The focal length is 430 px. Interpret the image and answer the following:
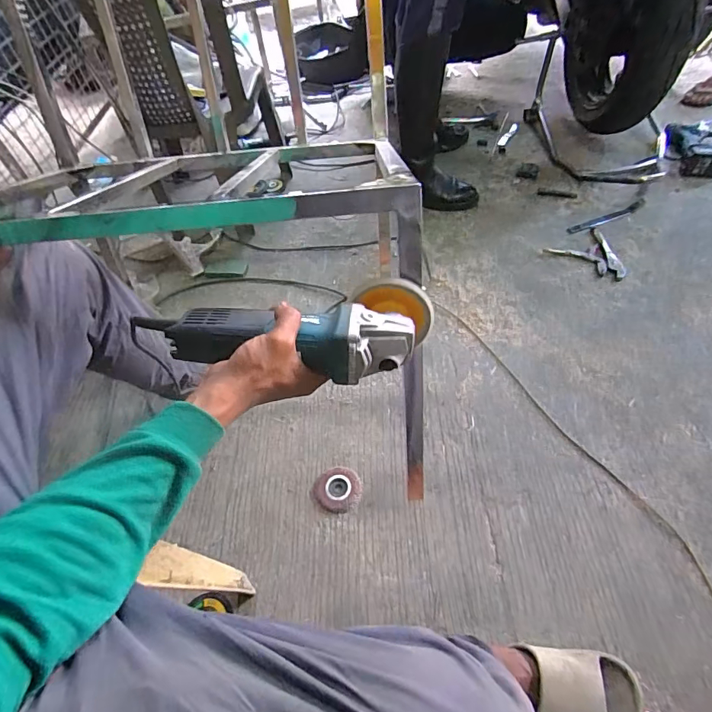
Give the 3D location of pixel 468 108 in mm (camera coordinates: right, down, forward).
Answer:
(494, -1087, 1875)

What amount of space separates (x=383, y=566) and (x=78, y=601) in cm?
58.8

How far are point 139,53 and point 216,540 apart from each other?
3.739ft

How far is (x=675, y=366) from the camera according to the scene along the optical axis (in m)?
1.010

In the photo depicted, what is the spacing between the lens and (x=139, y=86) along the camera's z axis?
1104 millimetres

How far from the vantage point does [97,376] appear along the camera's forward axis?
1054 millimetres

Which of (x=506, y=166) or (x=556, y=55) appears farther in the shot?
(x=556, y=55)

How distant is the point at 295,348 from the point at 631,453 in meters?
0.807

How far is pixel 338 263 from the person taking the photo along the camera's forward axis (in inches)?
51.04

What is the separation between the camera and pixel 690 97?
184.1 centimetres

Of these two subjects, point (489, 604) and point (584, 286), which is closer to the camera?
point (489, 604)

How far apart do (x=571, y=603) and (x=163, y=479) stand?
719 mm

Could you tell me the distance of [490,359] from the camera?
1042 mm

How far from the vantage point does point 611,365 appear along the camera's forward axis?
1012mm

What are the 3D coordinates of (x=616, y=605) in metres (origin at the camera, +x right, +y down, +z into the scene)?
(0.440, 0.422, 0.721)

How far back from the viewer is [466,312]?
114.2cm

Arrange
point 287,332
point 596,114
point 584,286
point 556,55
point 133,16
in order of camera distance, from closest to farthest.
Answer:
point 287,332
point 133,16
point 584,286
point 596,114
point 556,55

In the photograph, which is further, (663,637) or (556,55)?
(556,55)

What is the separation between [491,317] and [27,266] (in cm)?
97.9

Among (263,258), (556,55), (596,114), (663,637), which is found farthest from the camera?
(556,55)

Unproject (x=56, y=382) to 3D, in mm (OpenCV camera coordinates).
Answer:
(-358, 31, 511)

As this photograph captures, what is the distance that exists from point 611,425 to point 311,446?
2.136 ft

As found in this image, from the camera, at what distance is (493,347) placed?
3.489 ft
